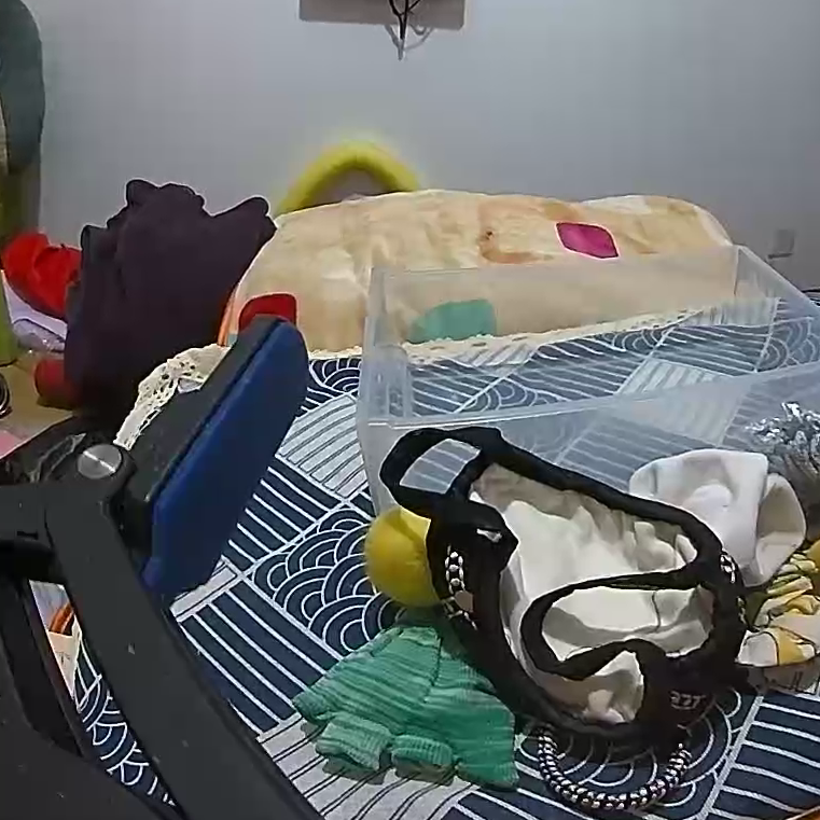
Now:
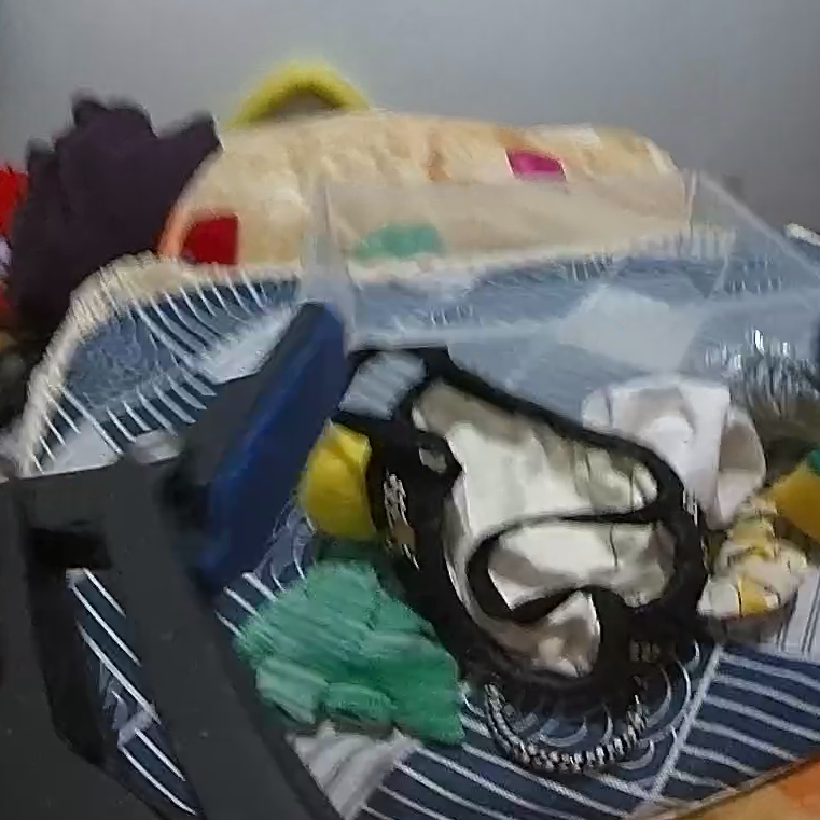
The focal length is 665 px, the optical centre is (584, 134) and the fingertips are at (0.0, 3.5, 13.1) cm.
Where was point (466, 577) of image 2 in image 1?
[521, 637]
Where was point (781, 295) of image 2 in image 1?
out of view
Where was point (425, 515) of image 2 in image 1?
[482, 582]
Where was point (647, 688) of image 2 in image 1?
[690, 734]
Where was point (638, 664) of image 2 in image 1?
[680, 712]
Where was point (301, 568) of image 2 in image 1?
[367, 632]
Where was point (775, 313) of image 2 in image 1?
[813, 380]
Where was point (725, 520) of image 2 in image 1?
[764, 579]
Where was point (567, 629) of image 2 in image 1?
[614, 682]
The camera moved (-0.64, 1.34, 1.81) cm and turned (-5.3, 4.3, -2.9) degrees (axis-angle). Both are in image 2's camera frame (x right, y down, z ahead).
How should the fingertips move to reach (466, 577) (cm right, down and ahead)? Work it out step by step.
Same point in image 1: (521, 637)
Lens distortion: too large to triangulate
Estimated depth ≈ 17.6 cm
Right of the camera ≈ -3.8 cm
Down from the camera ≈ 14.2 cm
Offset = (right, down, depth) − fingertips = (-3.8, 14.2, 17.6) − (0.0, 3.5, 13.1) = (-3.8, 10.7, 4.5) cm
Between the fingers? no
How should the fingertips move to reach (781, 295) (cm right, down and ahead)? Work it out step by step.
Same point in image 1: out of view, so can't triangulate
Estimated depth ≈ 30.4 cm
Right of the camera ≈ 9.5 cm
Down from the camera ≈ 7.8 cm
Offset = (right, down, depth) − fingertips = (9.5, 7.8, 30.4) − (0.0, 3.5, 13.1) = (9.5, 4.3, 17.3) cm
Between the fingers? no
